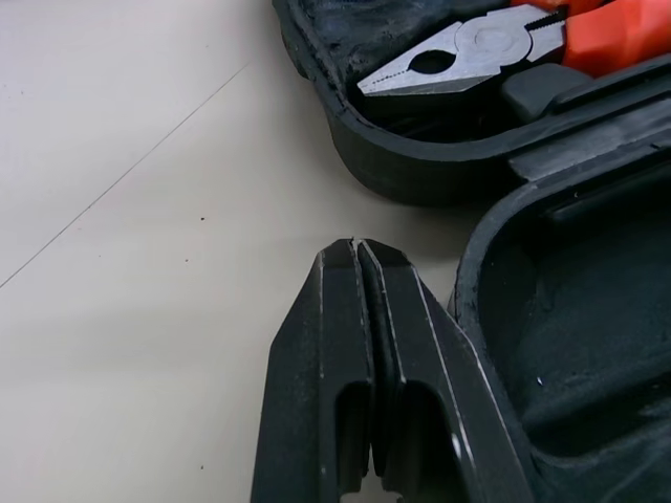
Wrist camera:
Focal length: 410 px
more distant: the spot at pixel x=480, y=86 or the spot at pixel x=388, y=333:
The spot at pixel x=480, y=86.
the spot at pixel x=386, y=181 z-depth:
111 mm.
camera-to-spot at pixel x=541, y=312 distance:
97 mm.
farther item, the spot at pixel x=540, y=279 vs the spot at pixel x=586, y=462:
The spot at pixel x=540, y=279.
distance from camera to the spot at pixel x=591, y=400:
84 mm.
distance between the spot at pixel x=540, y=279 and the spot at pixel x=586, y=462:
45 mm.
